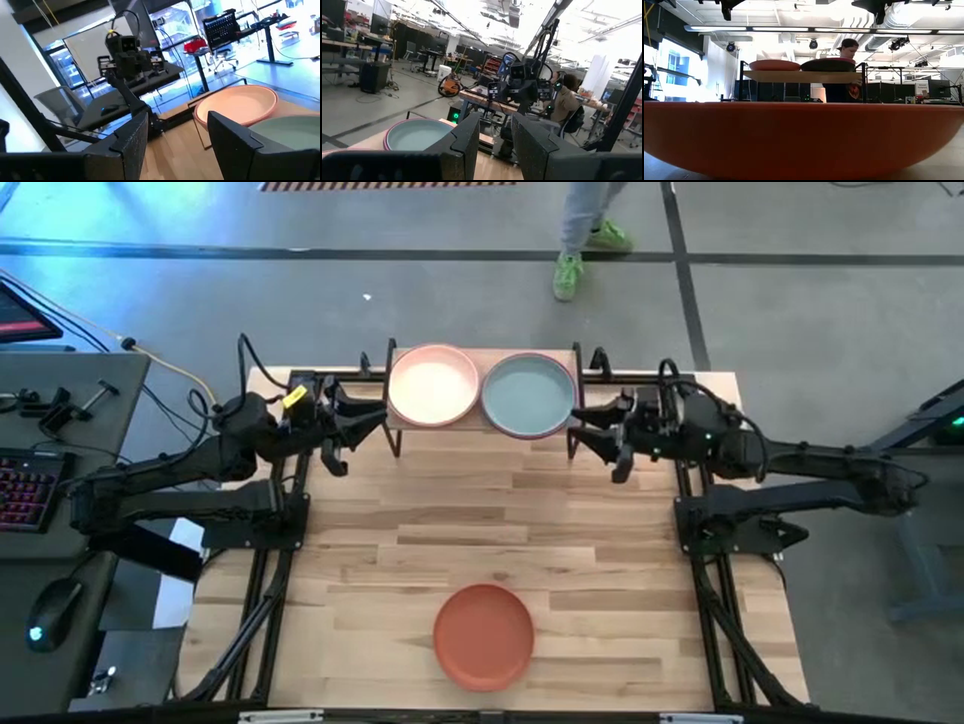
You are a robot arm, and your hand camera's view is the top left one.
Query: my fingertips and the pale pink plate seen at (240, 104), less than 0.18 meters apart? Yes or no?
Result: No
